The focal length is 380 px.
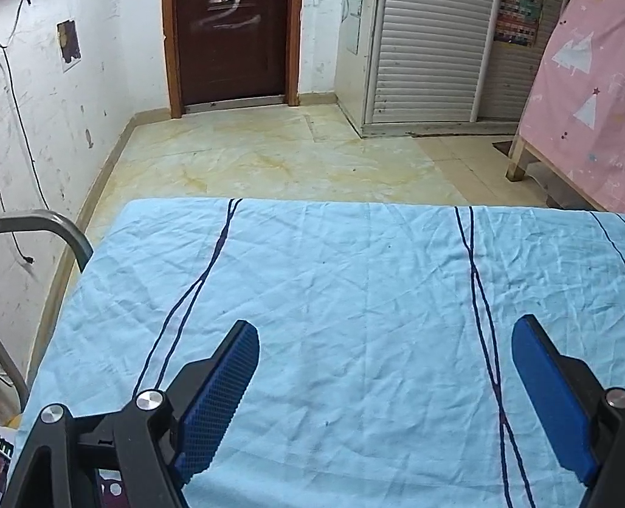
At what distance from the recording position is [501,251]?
0.932 ft

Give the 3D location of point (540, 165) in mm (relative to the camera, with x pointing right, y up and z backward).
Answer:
(1154, 449, -1616)

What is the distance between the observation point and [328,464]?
170 mm

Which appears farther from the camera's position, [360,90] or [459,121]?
[459,121]

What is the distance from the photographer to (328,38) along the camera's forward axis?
218.6 centimetres

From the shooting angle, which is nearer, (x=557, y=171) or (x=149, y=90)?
(x=557, y=171)

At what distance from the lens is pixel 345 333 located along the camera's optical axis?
232 millimetres

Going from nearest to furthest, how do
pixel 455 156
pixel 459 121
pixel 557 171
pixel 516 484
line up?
pixel 516 484 → pixel 557 171 → pixel 455 156 → pixel 459 121

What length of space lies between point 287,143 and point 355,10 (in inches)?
34.22

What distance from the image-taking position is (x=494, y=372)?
0.671ft

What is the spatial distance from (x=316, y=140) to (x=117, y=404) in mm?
2016

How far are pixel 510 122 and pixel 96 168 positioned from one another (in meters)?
2.577

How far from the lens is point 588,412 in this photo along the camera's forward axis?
6.0cm

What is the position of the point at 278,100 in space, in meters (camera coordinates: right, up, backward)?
(-0.271, 1.063, -2.474)

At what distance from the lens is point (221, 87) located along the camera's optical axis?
235.2cm

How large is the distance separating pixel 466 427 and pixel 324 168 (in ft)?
5.675

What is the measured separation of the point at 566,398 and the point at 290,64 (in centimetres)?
256.7

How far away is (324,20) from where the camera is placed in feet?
6.865

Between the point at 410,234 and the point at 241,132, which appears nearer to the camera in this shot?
the point at 410,234

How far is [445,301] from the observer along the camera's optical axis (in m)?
0.248

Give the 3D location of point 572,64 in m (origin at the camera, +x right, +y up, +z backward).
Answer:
(1.116, 0.839, -1.193)

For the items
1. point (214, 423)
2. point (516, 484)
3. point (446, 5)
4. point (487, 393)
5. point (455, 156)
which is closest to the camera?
point (214, 423)

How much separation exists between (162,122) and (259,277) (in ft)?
7.987
